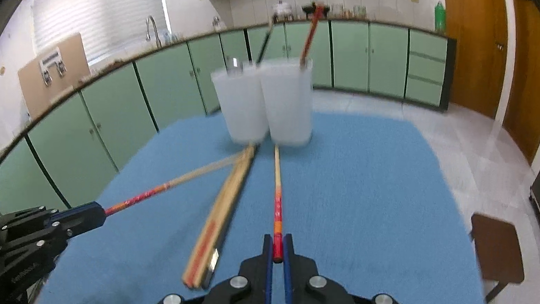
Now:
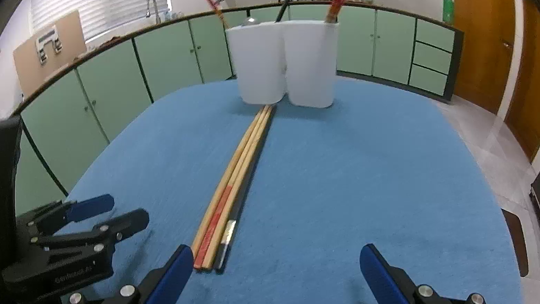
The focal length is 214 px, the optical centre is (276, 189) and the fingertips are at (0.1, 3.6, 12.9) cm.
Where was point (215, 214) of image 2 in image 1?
[203, 246]
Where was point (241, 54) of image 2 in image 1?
[226, 101]
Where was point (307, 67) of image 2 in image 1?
[284, 109]
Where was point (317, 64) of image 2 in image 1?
[293, 106]
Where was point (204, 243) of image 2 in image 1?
[194, 268]
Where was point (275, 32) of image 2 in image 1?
[254, 81]
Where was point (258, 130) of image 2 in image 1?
[240, 170]
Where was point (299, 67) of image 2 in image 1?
[277, 110]
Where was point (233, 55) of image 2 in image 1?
[219, 100]
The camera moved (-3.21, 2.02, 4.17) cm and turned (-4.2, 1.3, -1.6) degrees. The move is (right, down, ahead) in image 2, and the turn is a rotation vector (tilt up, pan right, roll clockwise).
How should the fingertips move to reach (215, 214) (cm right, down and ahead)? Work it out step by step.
Same point in image 1: (203, 246)
Lens distortion: too large to triangulate
Depth by eye ~ 16.1 cm
Right of the camera ~ -4.8 cm
Down from the camera ~ 2.0 cm
From the fingertips = (right, down, depth) - fingertips = (-4.8, 2.0, 16.1) - (0.1, 3.6, 12.9) = (-4.9, -1.6, 3.2) cm
Would the fingertips close on that exact spot? no
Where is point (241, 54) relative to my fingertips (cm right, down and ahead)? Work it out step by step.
Same point in image 1: (226, 101)
Lens distortion: too large to triangulate
Depth by eye ~ 24.4 cm
Right of the camera ~ -4.8 cm
Down from the camera ~ -18.1 cm
From the fingertips = (right, down, depth) - fingertips = (-4.8, -18.1, 24.4) - (0.1, 3.6, 12.9) = (-4.9, -21.7, 11.5) cm
Would the fingertips close on that exact spot? no
